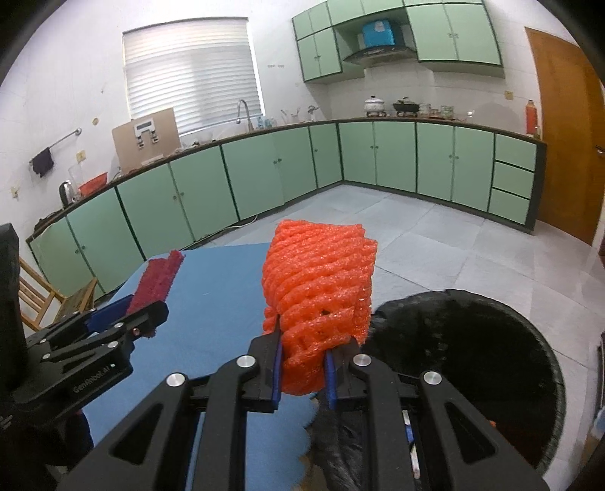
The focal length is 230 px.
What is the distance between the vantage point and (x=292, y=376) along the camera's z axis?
0.09 meters

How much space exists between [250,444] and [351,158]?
2.58m

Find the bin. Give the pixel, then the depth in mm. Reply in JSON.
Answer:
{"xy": [473, 363], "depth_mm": 273}

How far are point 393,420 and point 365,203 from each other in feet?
6.94

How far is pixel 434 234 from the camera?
1410 millimetres

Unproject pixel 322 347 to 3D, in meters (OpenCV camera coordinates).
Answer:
(0.007, 0.035, 0.084)

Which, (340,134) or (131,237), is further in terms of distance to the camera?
(340,134)

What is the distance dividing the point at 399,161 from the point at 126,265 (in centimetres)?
249.0

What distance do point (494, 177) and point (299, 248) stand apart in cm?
199.6

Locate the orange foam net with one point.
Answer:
[318,287]

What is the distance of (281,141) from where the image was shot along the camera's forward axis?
1.89 m

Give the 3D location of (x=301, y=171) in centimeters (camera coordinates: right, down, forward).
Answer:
(-1.4, -83.3, 216.4)

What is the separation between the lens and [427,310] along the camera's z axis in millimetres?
283

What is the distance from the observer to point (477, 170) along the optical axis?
1375 millimetres

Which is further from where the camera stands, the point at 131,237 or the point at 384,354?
the point at 131,237

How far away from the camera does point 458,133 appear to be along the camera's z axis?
4.420 feet

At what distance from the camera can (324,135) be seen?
2.19m

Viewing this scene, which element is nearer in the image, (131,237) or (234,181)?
(131,237)

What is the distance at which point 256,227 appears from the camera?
189.1cm
